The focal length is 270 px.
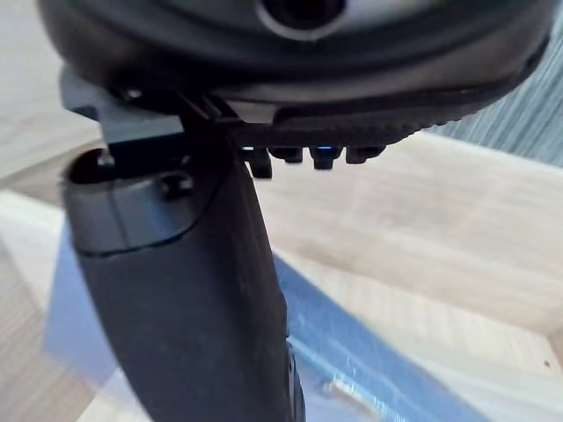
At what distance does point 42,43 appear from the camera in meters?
0.205

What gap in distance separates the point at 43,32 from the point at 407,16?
0.291 m

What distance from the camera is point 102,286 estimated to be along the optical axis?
0.161 feet

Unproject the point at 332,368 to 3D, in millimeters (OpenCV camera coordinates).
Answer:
(24, 83, 142)

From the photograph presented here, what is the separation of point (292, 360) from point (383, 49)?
0.108 meters

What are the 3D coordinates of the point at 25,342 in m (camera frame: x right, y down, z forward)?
(-0.258, 0.126, 0.254)

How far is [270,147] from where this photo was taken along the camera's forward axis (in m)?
0.076

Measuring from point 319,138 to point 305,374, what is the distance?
0.420 feet

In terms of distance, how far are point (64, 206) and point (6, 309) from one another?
0.284 meters

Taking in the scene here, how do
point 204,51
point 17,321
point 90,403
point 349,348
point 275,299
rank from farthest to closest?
1. point 90,403
2. point 17,321
3. point 349,348
4. point 275,299
5. point 204,51

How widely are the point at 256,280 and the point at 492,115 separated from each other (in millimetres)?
582

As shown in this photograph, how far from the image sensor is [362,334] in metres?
0.171

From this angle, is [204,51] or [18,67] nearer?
[204,51]

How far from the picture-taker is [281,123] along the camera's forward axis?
6.1cm

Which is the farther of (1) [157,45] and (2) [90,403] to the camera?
(2) [90,403]

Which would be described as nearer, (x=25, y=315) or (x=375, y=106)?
(x=375, y=106)

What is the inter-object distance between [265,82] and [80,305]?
0.171 m

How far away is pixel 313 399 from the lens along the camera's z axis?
0.148 metres

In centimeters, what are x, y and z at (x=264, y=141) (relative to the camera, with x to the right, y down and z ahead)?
(-0.6, -2.0, 7.1)

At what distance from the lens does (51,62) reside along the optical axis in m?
0.215

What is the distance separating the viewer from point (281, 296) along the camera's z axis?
0.094 metres

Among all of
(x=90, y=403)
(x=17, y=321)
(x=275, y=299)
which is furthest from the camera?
(x=90, y=403)

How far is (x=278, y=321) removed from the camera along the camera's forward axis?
0.258 ft
